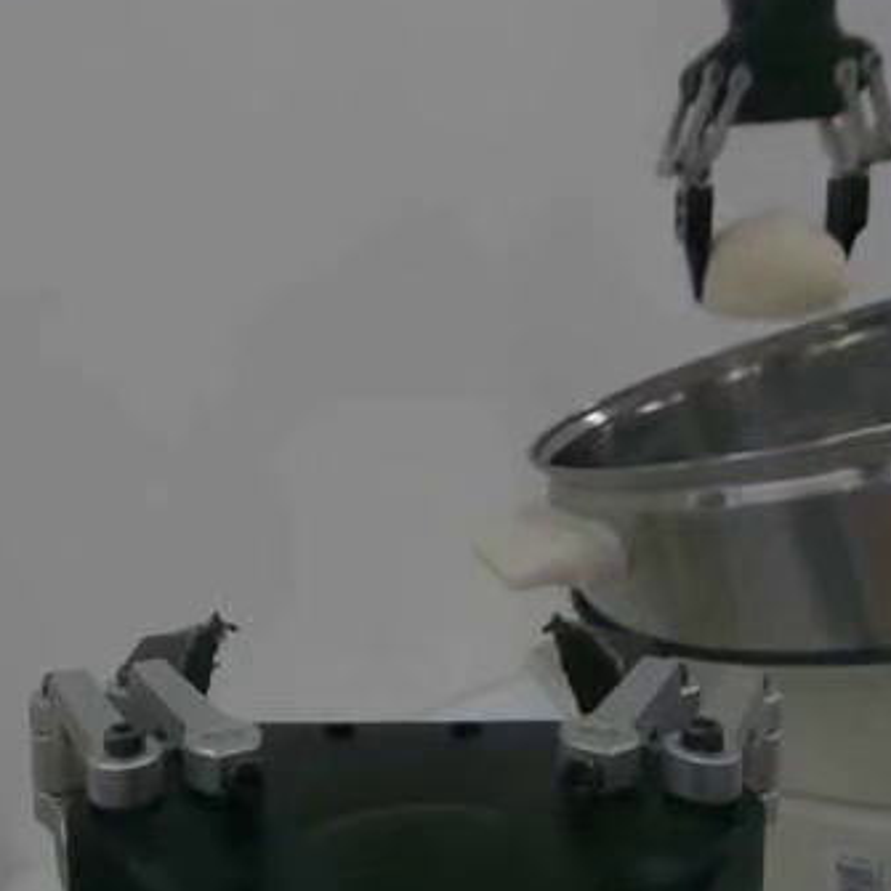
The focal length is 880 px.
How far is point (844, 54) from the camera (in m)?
0.395
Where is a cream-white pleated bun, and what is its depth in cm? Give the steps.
Pixel: (777, 259)
Opposite edges: (775, 211), (775, 317)
Apparent span = 317 - 211 = 106 px
Actual span: about 5.1 cm
Depth = focal length * actual span / apparent span = 880 * 5.1 / 106 = 42.3 cm
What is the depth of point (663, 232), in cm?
69.0
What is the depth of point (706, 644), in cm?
30.0
